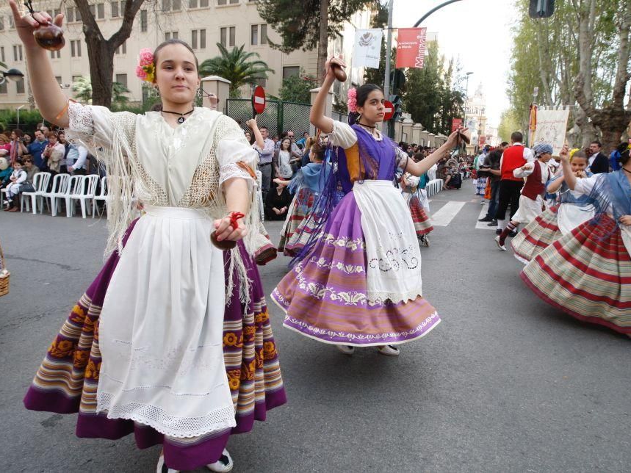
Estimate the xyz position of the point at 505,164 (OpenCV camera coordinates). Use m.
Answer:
(3.72, -1.41, 9.09)

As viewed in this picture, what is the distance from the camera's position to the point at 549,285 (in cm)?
444

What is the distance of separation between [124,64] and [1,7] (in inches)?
687

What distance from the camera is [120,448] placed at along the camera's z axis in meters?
2.40

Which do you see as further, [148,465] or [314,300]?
[314,300]

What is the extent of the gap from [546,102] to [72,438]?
99.8ft

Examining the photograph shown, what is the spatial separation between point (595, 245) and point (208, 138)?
3837mm

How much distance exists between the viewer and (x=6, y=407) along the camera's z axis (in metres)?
2.77

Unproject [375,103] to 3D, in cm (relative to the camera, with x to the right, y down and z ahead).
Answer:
(42, -94, 334)

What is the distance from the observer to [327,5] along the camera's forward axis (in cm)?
2499

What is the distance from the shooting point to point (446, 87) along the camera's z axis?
38.0m

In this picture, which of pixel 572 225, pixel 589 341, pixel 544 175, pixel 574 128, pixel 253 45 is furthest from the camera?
pixel 253 45

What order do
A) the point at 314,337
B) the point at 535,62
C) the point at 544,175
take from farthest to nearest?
1. the point at 535,62
2. the point at 544,175
3. the point at 314,337

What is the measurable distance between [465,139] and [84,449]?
3126mm

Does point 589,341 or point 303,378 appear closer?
point 303,378

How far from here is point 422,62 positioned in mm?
13532

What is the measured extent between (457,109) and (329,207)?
39.5 meters

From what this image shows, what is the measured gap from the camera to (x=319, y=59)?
82.3ft

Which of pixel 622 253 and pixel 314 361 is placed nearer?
pixel 314 361

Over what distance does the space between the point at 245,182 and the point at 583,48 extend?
16.0 metres

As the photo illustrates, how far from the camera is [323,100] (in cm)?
279

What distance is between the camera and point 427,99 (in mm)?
35461

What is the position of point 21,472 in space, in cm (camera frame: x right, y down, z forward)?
(-135, 109, 221)
